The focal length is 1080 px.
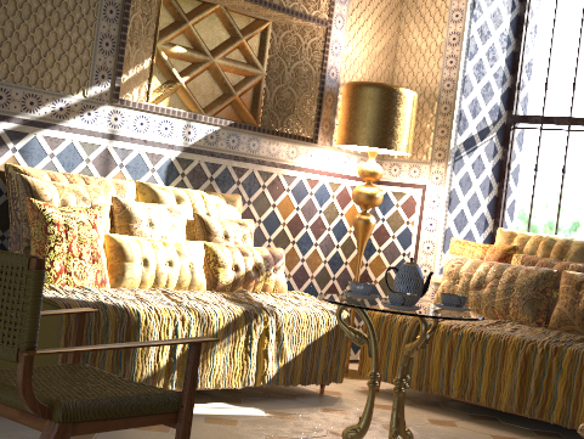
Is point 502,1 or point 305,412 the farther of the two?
point 502,1

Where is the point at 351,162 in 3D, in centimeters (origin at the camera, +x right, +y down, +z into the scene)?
(61, -58, 1096)

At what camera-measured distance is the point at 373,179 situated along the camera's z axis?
10338mm

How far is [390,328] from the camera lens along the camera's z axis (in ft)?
30.9

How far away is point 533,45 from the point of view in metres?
11.7

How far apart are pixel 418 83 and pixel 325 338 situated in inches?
134

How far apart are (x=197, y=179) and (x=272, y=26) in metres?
1.82

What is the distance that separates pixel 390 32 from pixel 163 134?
10.4 ft

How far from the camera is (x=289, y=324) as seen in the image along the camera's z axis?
856 cm

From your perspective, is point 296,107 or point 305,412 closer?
point 305,412

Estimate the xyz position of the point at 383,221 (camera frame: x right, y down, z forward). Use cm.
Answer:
(96, 3, 1126)

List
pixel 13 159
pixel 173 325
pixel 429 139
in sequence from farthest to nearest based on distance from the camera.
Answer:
1. pixel 429 139
2. pixel 13 159
3. pixel 173 325

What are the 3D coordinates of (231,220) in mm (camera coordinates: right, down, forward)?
(-512, 11, 9236)

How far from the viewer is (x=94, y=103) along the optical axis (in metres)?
8.66

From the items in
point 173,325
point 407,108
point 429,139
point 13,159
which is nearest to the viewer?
point 173,325

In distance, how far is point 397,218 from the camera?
1113 cm

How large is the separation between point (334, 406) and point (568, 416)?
1.84 metres

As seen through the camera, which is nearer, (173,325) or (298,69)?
(173,325)

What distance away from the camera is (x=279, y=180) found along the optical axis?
1025cm

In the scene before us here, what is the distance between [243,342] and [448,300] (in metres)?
1.84

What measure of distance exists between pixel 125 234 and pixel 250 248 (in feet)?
3.90

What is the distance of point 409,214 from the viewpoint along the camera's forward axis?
1103 cm

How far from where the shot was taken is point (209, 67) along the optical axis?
32.3 feet
